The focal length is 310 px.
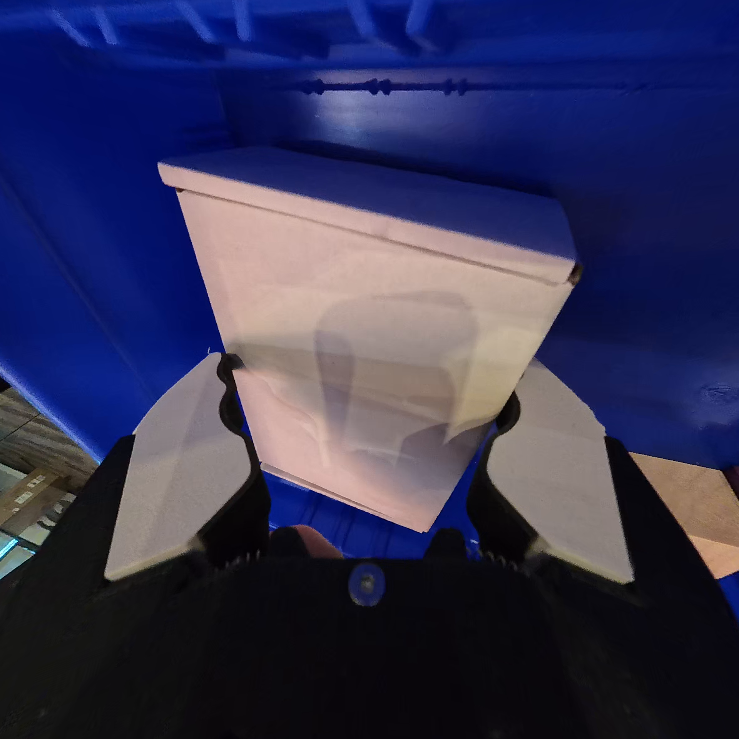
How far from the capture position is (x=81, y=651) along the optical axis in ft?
0.149

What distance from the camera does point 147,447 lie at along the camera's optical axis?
0.078 meters

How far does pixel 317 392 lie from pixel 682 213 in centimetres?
13.2

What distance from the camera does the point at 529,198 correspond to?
96 mm

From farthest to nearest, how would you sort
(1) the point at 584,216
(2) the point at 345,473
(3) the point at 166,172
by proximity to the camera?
(2) the point at 345,473 → (1) the point at 584,216 → (3) the point at 166,172

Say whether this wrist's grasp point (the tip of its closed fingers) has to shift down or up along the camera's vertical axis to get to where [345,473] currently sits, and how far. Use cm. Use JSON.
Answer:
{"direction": "down", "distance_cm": 6.2}

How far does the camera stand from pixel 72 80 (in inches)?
2.96

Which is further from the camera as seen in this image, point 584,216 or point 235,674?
point 584,216

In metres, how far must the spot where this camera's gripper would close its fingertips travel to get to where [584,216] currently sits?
0.091

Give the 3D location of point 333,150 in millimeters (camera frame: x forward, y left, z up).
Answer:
(112, 13, 79)

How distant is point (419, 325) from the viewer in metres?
0.088

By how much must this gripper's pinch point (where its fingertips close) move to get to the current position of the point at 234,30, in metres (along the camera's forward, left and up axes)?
(-0.097, 0.020, 0.039)

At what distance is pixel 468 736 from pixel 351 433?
98 mm

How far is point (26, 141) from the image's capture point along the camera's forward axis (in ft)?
0.236

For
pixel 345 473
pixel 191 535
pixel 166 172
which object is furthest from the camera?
pixel 345 473

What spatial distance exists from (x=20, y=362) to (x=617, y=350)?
0.201 meters

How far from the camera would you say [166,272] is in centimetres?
11.0

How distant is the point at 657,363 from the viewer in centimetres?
12.6

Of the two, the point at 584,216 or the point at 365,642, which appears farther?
the point at 584,216

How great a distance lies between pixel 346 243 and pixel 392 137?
0.054 metres

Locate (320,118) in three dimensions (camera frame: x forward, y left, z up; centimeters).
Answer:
(10.7, 1.7, 8.6)

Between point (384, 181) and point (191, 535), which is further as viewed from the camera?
point (384, 181)

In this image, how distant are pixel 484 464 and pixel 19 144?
13.1 cm

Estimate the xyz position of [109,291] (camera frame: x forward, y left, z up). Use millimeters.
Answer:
(96, 81, 24)

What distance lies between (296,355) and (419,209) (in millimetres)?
62

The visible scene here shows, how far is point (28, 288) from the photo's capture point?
80mm

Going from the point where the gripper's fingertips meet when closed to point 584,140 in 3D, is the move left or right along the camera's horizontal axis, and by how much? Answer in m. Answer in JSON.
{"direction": "right", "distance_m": 0.063}
